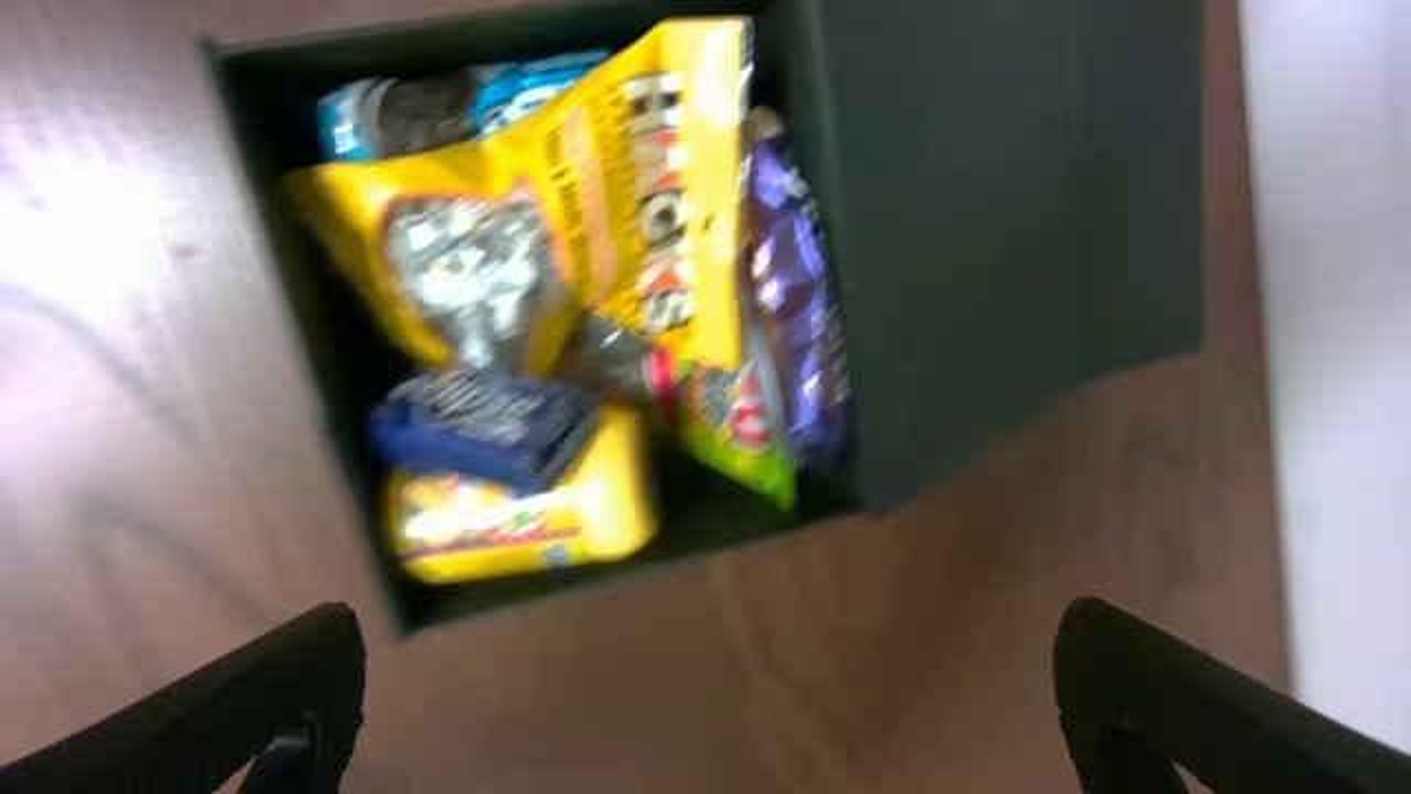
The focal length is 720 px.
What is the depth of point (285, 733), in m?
0.082
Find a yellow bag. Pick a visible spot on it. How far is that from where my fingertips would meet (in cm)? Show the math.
Where the fingertips would meet: at (697, 656), depth ≈ 9.5 cm
Yellow bag: at (609, 168), depth ≈ 23.1 cm
Forward = object depth - fingertip depth = 23.1 - 9.5 = 13.6 cm
Right of the fingertips ≈ -2.9 cm
Down from the fingertips ≈ -10.8 cm
Total distance = √(forward² + right² + down²) = √(13.6² + (-2.9)² + (-10.8)²) = 17.6 cm
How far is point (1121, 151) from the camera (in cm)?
36.2
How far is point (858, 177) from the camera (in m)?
0.255
